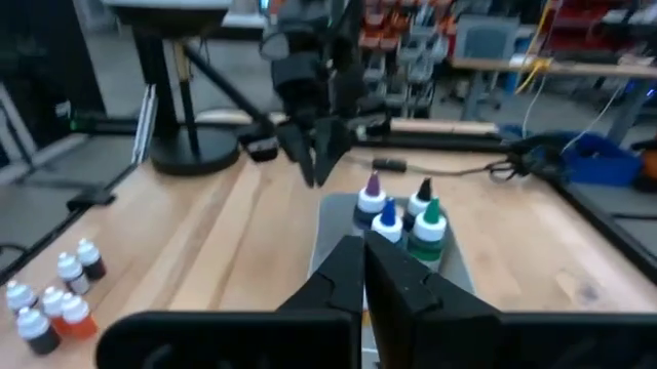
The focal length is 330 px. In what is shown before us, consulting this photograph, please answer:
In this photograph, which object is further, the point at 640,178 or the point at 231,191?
the point at 640,178

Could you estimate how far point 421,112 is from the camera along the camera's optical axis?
218.9 centimetres

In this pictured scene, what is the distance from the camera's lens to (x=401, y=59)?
201.0cm

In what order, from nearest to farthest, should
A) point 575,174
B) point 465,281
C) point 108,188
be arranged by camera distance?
point 465,281 → point 108,188 → point 575,174

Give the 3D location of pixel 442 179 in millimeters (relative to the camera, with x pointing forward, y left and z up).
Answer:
(580, -197, 12)

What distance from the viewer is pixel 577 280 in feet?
1.260

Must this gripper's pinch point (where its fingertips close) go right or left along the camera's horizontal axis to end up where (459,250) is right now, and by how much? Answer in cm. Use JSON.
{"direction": "right", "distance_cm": 10.8}

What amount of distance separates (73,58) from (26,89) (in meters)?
0.398

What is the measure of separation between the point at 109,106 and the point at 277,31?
9.441 ft

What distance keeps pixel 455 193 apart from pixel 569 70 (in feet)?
6.535

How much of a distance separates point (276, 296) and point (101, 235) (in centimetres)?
25.3

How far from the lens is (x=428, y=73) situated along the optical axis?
6.634ft

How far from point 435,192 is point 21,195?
7.600 feet

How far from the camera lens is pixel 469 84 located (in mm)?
2260

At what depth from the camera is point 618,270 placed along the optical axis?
400 millimetres

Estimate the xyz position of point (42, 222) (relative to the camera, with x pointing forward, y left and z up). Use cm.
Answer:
(165.1, 143.4, -18.2)

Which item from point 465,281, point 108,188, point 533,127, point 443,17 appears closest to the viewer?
point 465,281

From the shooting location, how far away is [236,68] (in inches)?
138.85

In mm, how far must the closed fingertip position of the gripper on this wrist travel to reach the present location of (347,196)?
272

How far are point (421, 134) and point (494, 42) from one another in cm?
160.4

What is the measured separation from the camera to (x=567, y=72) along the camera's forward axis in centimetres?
196.3

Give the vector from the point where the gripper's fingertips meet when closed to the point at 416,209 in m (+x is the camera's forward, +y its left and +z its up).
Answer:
(0.228, -0.077, -0.005)

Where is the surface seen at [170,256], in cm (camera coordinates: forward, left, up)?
(39.6, 18.9, -8.4)

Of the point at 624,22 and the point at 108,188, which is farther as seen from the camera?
the point at 624,22

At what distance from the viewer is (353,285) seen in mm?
69

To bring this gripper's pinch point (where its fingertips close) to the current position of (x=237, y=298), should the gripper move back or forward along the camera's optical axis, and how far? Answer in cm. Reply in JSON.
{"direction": "forward", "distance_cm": 23.8}

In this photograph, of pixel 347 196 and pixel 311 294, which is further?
pixel 347 196
